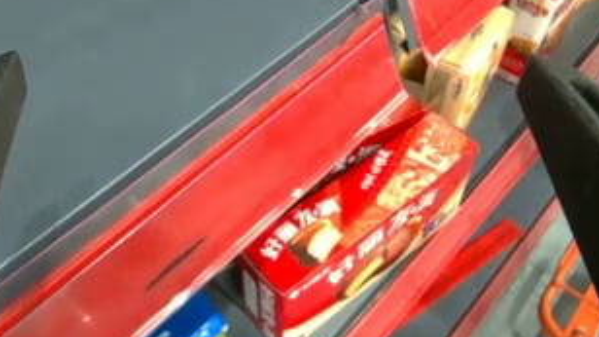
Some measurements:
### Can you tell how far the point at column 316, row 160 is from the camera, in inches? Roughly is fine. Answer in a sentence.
The distance between the lens and the point at column 316, row 160 is 9 inches.

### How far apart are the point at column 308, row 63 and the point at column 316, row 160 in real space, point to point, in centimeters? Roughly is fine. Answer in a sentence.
distance from the point at column 308, row 63 to the point at column 316, row 160 is roughly 3 centimeters

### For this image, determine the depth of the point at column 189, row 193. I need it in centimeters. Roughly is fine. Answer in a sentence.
The distance between the lens and the point at column 189, row 193 is 19 centimeters.

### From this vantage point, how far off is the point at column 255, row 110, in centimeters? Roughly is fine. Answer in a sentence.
The camera is separated from the point at column 255, row 110 by 20 centimeters.

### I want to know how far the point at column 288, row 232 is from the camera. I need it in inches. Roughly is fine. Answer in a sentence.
The camera sees the point at column 288, row 232 at a depth of 20 inches.

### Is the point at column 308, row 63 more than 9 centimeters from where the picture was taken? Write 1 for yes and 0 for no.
1

